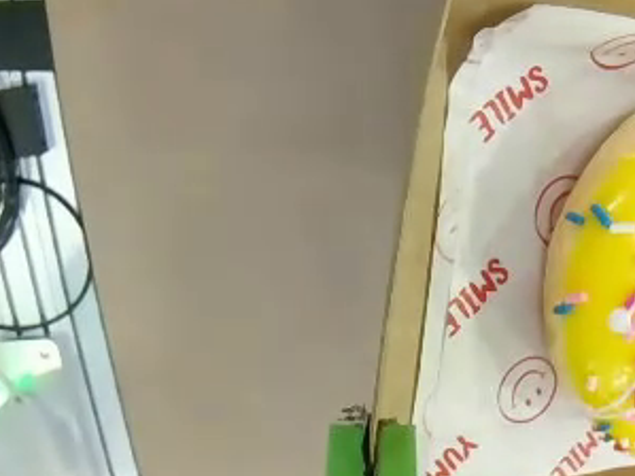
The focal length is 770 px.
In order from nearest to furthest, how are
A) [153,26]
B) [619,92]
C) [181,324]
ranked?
[619,92]
[153,26]
[181,324]

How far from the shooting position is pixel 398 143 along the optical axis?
0.457m

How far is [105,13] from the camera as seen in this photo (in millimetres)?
447

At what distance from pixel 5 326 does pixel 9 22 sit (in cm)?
28.1

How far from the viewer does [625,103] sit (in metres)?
0.162

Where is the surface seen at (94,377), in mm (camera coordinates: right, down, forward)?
(-209, 129, 697)

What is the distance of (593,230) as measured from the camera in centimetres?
15.5

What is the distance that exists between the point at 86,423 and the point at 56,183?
9.40 inches

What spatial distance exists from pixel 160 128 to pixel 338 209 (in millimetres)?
121

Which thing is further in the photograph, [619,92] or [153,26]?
[153,26]

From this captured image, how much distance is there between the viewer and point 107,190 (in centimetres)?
48.2

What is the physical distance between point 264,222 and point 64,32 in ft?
0.568

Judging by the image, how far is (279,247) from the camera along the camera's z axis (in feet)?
1.589

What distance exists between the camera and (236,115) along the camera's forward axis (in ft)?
1.512

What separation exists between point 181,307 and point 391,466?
395mm

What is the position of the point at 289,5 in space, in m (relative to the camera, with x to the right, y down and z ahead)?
(-0.016, -0.135, 0.437)

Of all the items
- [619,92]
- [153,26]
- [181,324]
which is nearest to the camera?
[619,92]

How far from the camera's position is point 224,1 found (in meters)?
0.439

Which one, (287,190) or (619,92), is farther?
(287,190)

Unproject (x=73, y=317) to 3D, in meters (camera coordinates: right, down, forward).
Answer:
(-0.222, 0.071, 0.676)

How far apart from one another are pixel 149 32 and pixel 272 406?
0.260 m

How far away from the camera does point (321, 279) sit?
0.489m
